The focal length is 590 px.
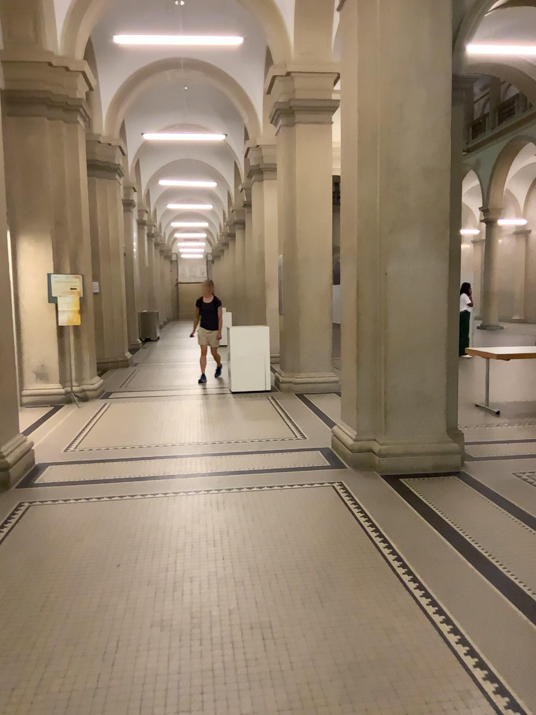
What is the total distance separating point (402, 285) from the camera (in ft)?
15.7

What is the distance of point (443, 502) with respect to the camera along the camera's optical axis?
4113mm

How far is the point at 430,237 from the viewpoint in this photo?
15.8 ft

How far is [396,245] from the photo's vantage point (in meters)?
4.80

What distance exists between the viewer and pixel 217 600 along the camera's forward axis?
2852 mm

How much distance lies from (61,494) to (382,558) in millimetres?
2438

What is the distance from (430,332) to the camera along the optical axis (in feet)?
16.0

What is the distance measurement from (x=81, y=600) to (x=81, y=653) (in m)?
0.44

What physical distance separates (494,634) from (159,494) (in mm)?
2563

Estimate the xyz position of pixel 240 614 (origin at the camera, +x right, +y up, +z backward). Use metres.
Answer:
(-0.13, -1.19, -2.73)

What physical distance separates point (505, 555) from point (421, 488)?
3.80ft

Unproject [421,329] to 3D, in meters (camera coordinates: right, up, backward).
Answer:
(1.24, 0.21, -4.85)

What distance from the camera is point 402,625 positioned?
8.57 ft

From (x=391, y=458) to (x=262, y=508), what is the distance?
51.0 inches

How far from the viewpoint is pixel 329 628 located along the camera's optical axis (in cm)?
260

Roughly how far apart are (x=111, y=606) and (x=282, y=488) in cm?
187

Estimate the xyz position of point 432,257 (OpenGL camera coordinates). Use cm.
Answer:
(133, 80, -482)

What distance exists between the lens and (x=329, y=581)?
3.03 m
